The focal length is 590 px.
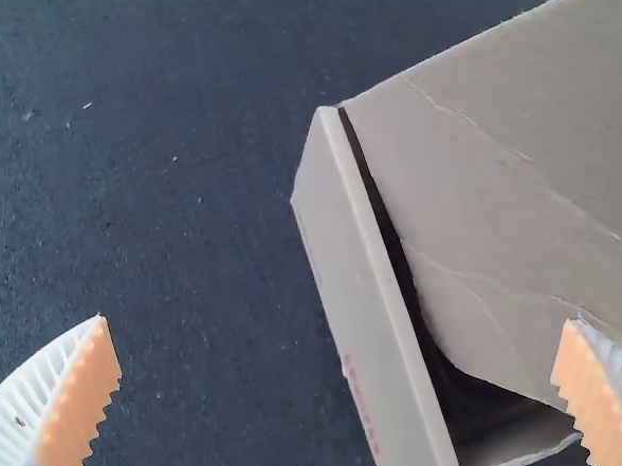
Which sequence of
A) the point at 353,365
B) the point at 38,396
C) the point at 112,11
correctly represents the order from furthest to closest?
the point at 112,11 → the point at 353,365 → the point at 38,396

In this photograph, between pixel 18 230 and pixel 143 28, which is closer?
pixel 18 230

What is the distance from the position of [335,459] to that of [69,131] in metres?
0.19

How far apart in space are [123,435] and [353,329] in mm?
111

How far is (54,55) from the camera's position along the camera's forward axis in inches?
9.80

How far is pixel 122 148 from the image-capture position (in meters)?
0.25

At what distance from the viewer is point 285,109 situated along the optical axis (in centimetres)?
26.4

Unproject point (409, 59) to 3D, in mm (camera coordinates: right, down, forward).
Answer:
(49, -88, 281)

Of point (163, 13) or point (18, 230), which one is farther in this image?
point (163, 13)

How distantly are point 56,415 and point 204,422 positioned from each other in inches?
5.74

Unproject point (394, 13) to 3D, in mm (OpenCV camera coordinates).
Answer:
(42, -116, 285)

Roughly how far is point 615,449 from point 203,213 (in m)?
0.20

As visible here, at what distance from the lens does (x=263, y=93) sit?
26.4 cm

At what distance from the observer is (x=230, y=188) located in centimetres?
25.3

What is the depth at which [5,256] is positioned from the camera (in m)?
0.23

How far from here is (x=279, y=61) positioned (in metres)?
0.27

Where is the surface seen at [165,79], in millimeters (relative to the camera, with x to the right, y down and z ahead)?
(-69, -72, 257)

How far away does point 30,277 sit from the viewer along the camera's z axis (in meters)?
0.23

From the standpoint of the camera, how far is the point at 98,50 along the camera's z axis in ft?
0.83

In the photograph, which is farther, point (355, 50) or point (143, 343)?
point (355, 50)

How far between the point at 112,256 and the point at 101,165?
0.136 feet

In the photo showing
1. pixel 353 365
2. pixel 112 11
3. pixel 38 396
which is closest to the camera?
pixel 38 396

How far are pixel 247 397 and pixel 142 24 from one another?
183mm
